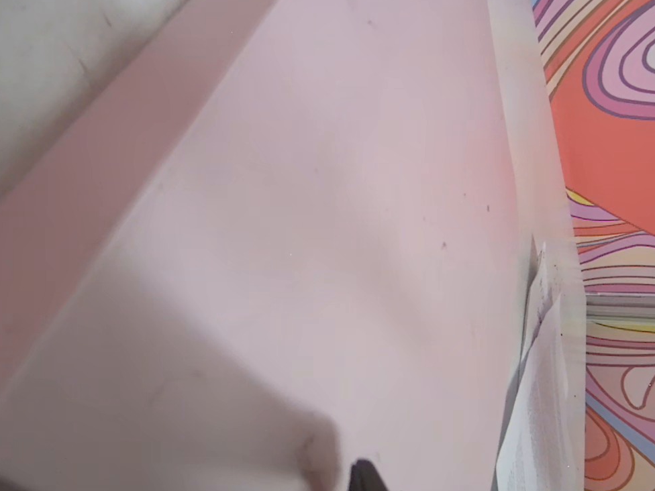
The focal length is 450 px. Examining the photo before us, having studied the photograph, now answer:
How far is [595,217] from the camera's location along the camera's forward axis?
2.431 feet

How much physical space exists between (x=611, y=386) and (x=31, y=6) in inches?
36.80

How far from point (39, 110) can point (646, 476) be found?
888 millimetres

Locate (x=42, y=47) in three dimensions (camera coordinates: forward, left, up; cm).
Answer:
(6.8, 4.7, 3.0)

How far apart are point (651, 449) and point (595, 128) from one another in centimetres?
45.8

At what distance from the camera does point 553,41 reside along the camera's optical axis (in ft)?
1.84

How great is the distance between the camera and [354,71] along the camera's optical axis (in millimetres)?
117

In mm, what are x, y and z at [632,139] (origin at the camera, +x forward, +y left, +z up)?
(630, -385, 129)

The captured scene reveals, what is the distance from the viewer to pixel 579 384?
0.69 m

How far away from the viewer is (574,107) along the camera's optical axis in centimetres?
61.7

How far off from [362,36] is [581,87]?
22.54 inches

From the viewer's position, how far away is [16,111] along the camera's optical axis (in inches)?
2.54

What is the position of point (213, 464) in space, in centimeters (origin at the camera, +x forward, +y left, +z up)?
(8.8, 2.3, -4.0)

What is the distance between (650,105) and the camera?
59.3 cm

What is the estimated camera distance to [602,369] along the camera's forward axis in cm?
83.3

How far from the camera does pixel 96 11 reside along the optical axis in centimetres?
7.6
